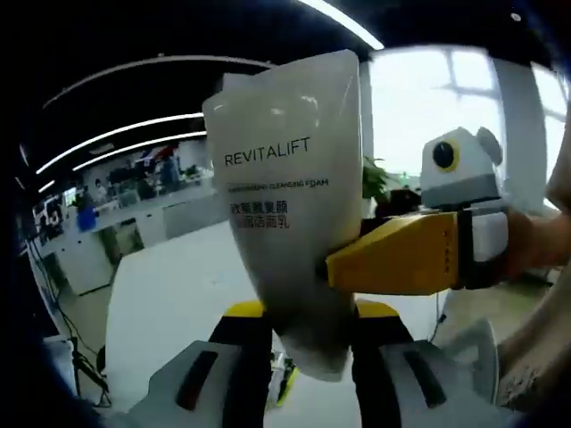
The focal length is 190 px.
3D distance between the surface at (195, 317) and the surface at (407, 142) ... 243.8 cm
point-to-point distance the surface at (221, 274)–the surface at (403, 169) ... 222.0 cm
the surface at (407, 142) z distance from camera ... 188.3 cm
the surface at (403, 169) z distance from camera ... 203.1 cm
the surface at (303, 158) to the surface at (158, 165) dist ... 494.7 cm
the surface at (296, 376)-the surface at (158, 165) closer to camera ... the surface at (296, 376)
the surface at (303, 158) distance from viewpoint ... 5.7 cm
farther item, the surface at (221, 274) vs the surface at (195, 317) ... the surface at (221, 274)
